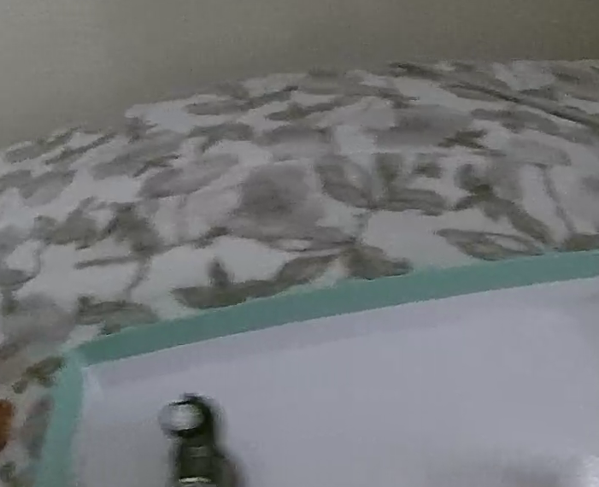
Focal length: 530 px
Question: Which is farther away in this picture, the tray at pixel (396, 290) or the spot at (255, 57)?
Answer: The spot at (255, 57).

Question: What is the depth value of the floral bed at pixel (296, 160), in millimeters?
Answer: 345 mm.

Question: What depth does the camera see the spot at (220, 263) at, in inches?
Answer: 10.8 in.

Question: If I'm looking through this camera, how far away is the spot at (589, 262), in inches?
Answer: 7.9 in.

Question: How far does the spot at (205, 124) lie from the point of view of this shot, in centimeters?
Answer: 41.6 cm.

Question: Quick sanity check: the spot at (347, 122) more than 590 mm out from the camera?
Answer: Nope.

